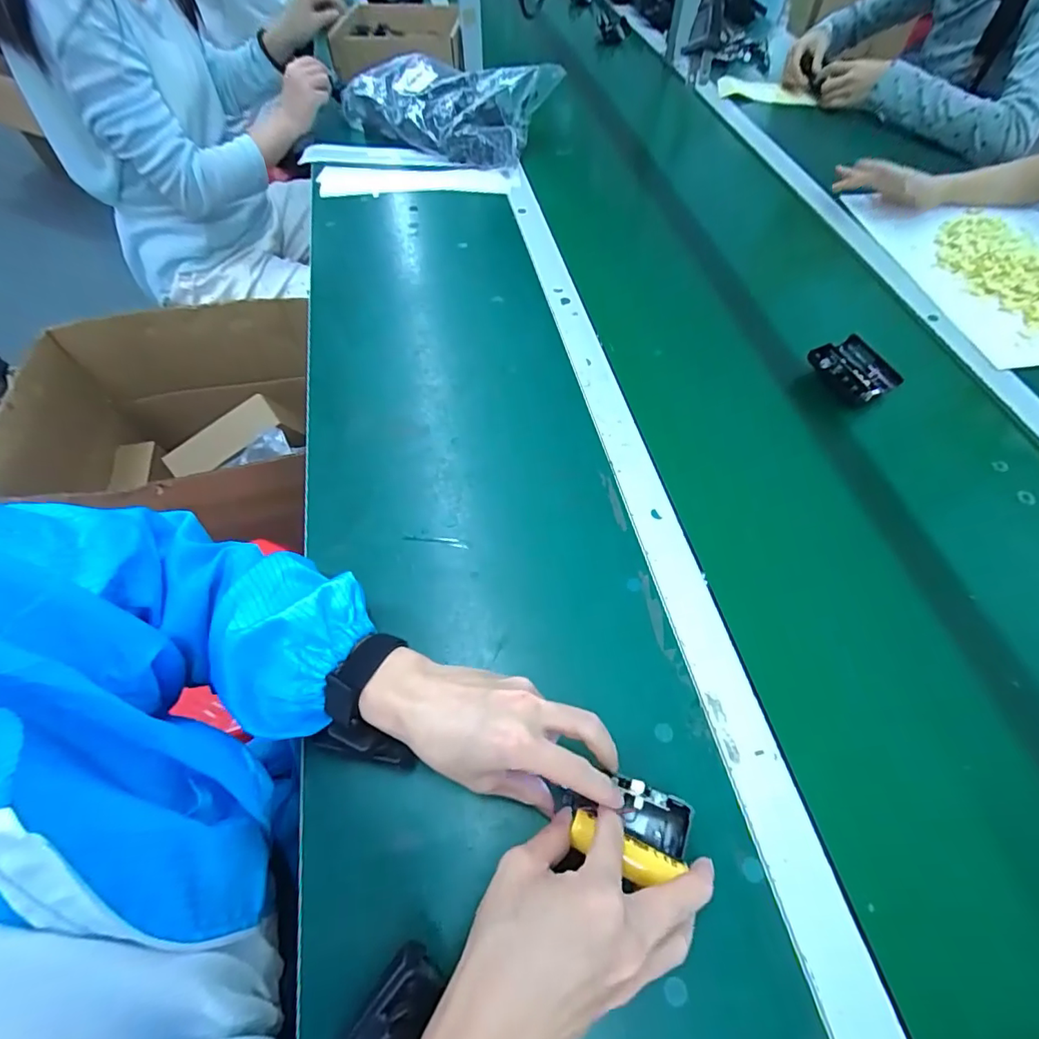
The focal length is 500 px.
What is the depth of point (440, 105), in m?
0.794
